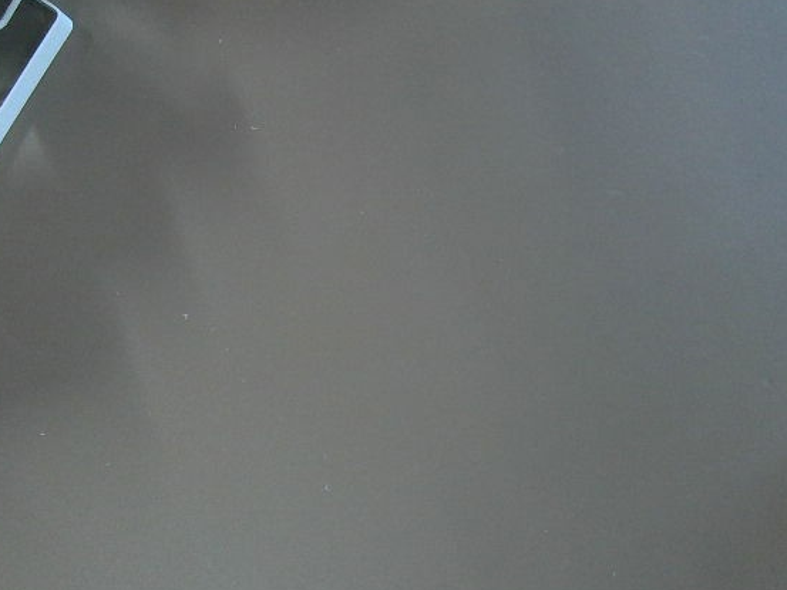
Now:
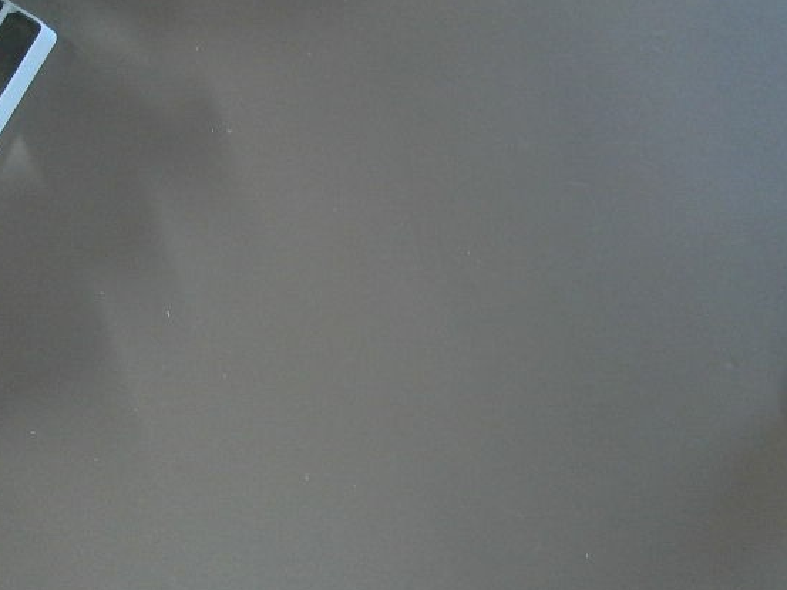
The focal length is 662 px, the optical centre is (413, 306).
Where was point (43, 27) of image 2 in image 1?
[59, 14]
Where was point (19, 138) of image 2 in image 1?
[32, 128]
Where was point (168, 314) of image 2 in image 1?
[185, 316]
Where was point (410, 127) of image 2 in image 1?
[440, 126]
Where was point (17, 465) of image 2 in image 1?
[27, 468]
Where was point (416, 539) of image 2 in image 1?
[436, 555]
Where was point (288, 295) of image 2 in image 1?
[309, 299]
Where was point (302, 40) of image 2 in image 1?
[329, 32]
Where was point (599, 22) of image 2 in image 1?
[641, 19]
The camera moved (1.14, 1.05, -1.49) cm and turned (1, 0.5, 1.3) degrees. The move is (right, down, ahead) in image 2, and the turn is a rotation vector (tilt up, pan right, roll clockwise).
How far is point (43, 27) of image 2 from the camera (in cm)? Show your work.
In image 1: (59, 14)
Lens distortion: small
Without the rotation = (59, 14) rotated by (-1, -0.5, -1.3) degrees = (48, 34)
Disparity in y = 34 − 27 = 7 px, too small to triangulate
Depth by eye ≈ 38.3 cm
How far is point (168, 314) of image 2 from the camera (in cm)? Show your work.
In image 1: (185, 316)
Lens distortion: small
Without the rotation = (185, 316) rotated by (-1, -0.5, -1.3) degrees = (179, 333)
Disparity in y = 333 − 314 = 19 px
Pixels from centre = 333 − 306 = 27 px
Depth = (focal length × move down − pixels from centre × move ahead) / disparity = (662 × 1.05 − 27 × (-1.49)) / 19 = (695.1 − (-40.23)) / 19 = 735.33 / 19 = 38.7 cm
